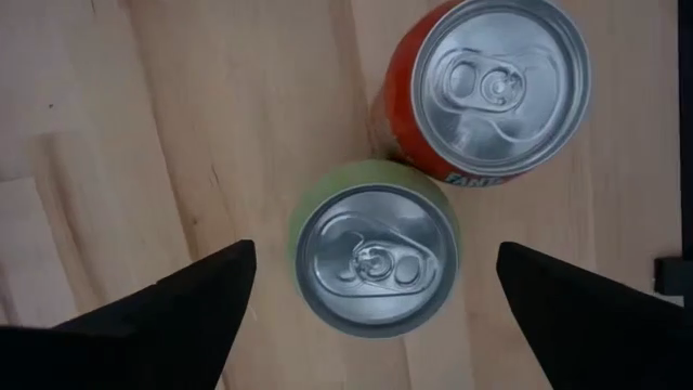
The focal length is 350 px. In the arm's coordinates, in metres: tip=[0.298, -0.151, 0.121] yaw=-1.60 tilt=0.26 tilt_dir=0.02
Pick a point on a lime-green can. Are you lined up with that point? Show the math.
Lime-green can: pixel (373, 260)
Going straight down, the gripper lands at: (379, 255)
Error right in the image ≈ -0.002 m
Error up in the image ≈ -0.002 m
Image right, in the arm's axes = (cos(yaw), sin(yaw)) = (cos(-1.60), sin(-1.60)) = (-0.029, -1.000)
Image up, in the arm's axes = (-sin(yaw), cos(yaw)) = (1.000, -0.029)
Move = error right × image right + error up × image up = -0.002 × (-0.029, -1.000) + (-0.002) × (1.000, -0.029) = (-0.002, 0.002) m
Goal = tip + move = (0.298, -0.151) + (-0.002, 0.002) = (0.296, -0.149) m
Distance to move = √((-0.002)² + 0.002²) = 0.003 m
Lined up (within 0.02 m)? 0.003 < 0.02, so yes
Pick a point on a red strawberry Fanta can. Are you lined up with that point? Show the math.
Red strawberry Fanta can: pixel (488, 88)
Going straight down, the gripper lands at: (379, 255)
Error right in the image ≈ 0.033 m
Error up in the image ≈ 0.052 m
Image right, in the arm's axes = (cos(yaw), sin(yaw)) = (cos(-1.60), sin(-1.60)) = (-0.029, -1.000)
Image up, in the arm's axes = (-sin(yaw), cos(yaw)) = (1.000, -0.029)
Move = error right × image right + error up × image up = 0.033 × (-0.029, -1.000) + 0.052 × (1.000, -0.029) = (0.051, -0.035) m
Goal = tip + move = (0.298, -0.151) + (0.051, -0.035) = (0.349, -0.186) m
Distance to move = √(0.051² + (-0.035)²) = 0.062 m
Lined up (within 0.02 m)? 0.062 ≥ 0.02, so no
